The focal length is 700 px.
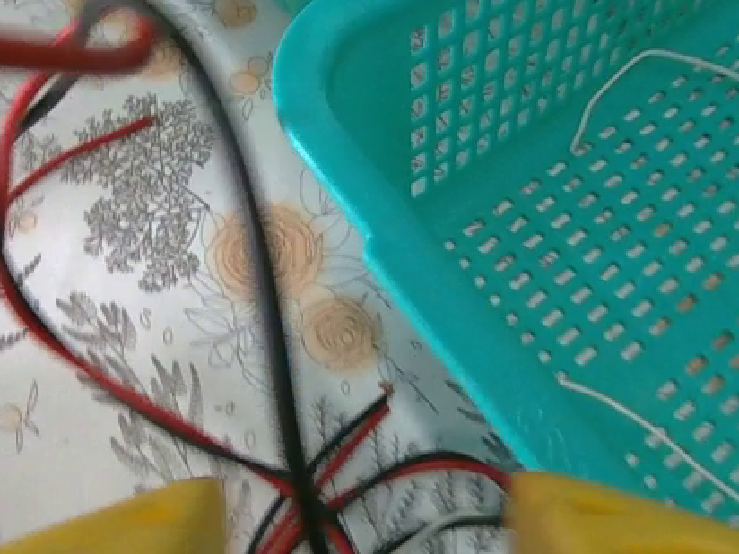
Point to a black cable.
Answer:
(264, 260)

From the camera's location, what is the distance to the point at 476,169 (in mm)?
272

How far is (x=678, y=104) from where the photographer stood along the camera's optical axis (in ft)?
0.981

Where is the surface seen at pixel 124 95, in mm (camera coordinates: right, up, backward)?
(-101, 75, -283)

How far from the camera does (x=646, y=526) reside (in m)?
0.076

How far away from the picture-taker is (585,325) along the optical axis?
0.261 metres

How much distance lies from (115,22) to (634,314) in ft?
0.805

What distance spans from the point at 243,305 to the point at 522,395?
0.137 m

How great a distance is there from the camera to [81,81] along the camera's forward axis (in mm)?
284

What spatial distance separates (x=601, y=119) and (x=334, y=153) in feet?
0.569

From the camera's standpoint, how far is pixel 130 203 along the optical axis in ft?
0.876

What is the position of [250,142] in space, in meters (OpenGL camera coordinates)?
(-0.048, 0.054, -0.280)

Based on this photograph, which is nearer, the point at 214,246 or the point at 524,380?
the point at 524,380

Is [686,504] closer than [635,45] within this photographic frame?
Yes

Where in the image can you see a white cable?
(695, 61)

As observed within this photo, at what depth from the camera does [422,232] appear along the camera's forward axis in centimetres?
15.5

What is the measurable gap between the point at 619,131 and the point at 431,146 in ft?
0.325

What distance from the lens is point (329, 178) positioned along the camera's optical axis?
0.521 ft

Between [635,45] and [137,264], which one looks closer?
[137,264]
